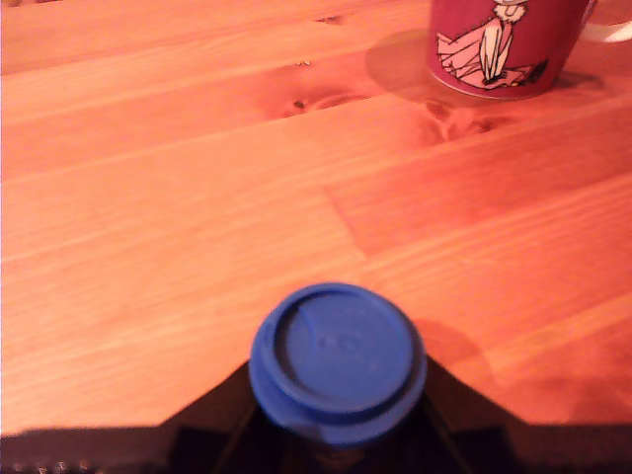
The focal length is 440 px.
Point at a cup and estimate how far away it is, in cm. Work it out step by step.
Location: (339, 365)
Edges: (276, 307), (396, 427)
Apparent span = √((396 − 276)² + (427 − 307)²) = 170 px
Actual span ≈ 3.2 cm
Distance from the camera = focal length × actual span ÷ apparent span = 440 × 3.2 ÷ 170 = 8.3 cm
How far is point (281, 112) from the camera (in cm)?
21.8
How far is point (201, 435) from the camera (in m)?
0.06
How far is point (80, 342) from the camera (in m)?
0.14
